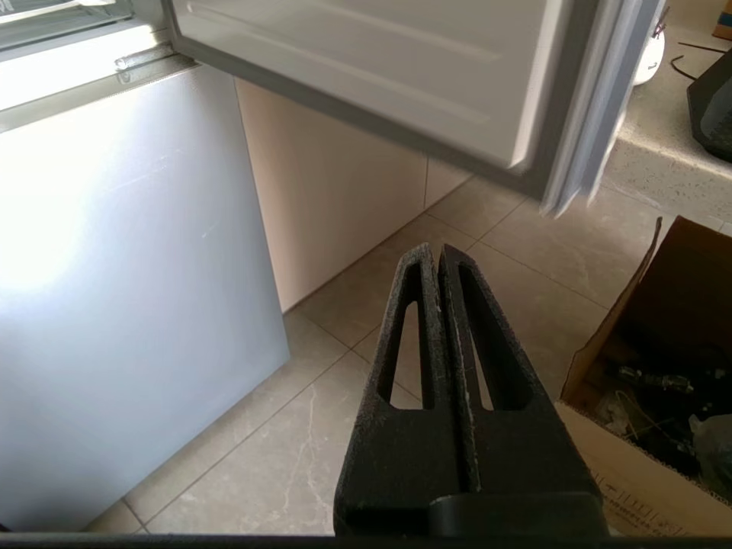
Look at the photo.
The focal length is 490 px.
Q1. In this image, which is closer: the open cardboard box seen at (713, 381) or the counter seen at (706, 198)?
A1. The counter, I think.

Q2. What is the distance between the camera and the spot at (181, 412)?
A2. Close to 41.1 in.

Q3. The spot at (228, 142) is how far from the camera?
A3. The camera is 31.9 in from the spot at (228, 142).

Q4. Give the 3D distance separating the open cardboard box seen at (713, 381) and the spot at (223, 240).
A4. Roughly 47.3 in.

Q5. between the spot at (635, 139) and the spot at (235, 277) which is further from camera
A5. The spot at (235, 277) is more distant.

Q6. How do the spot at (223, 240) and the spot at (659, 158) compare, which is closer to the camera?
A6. The spot at (659, 158) is closest.

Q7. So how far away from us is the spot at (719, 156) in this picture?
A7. Maybe 16.4 in.

